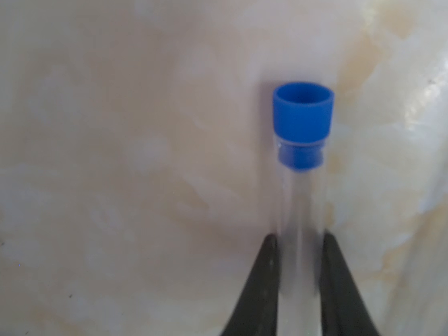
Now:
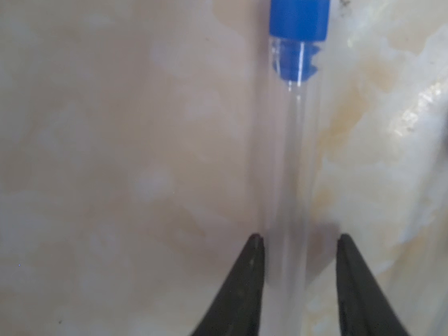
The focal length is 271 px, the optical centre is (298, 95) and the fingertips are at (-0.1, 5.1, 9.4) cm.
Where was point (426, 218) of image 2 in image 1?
out of view
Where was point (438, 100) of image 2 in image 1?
out of view
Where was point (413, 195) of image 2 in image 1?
[436, 159]
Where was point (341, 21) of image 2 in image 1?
out of view
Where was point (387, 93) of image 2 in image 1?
[403, 39]
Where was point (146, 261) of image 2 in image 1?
[149, 237]
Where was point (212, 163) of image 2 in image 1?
[210, 129]
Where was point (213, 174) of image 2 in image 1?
[213, 141]
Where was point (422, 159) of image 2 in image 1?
[446, 116]
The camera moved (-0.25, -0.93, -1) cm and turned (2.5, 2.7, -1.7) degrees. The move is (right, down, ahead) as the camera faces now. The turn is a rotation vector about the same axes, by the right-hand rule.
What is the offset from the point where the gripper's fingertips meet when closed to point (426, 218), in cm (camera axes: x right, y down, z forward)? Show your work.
Same point in image 1: out of view, so can't triangulate
Depth by eye ≈ 9.4 cm
Right of the camera ≈ 4.5 cm
Down from the camera ≈ 4.0 cm
From the fingertips = (right, down, depth) - fingertips = (4.5, 4.0, 9.4) - (-0.1, 5.1, 9.4) = (4.6, -1.1, 0.0) cm
Between the fingers? maybe
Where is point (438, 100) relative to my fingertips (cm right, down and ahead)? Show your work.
Same point in image 1: out of view, so can't triangulate
Depth by eye ≈ 8.2 cm
Right of the camera = (x - centre x) * depth / focal length = (438 - 298) * 8.2 / 271 = 4.2 cm
Down from the camera = (y - centre y) * depth / focal length = (100 - 95) * 8.2 / 271 = 0.2 cm
From the fingertips = (right, down, depth) - fingertips = (4.2, 0.2, 8.2) - (-0.1, 5.1, 9.4) = (4.3, -4.9, -1.2) cm
Between the fingers? no
